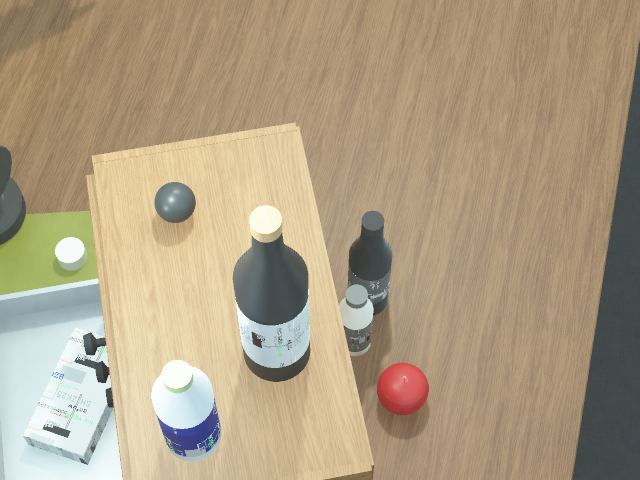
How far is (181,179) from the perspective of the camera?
1.523m

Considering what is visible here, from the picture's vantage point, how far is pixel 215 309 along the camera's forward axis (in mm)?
1438

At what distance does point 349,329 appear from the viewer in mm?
1715

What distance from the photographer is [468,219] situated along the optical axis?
190.0cm

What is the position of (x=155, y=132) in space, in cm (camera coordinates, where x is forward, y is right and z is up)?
(197.9, -26.1, 17.1)

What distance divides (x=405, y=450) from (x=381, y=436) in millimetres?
39

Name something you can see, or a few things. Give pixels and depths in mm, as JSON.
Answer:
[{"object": "ball", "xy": [175, 202], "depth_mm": 1454}]

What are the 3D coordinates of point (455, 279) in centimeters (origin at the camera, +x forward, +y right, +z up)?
(185.1, 20.1, -5.9)

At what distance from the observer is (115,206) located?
1.505 meters

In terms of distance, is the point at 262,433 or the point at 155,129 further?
the point at 155,129

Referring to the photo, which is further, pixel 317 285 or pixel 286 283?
pixel 317 285

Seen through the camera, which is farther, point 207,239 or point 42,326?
point 42,326

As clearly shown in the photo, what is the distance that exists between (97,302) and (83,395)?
16.4 cm

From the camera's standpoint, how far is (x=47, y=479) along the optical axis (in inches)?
66.60

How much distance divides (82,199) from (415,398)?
610mm

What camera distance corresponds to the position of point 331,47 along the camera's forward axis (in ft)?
6.752

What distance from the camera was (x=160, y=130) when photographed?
1.981m

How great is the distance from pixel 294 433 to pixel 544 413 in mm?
516
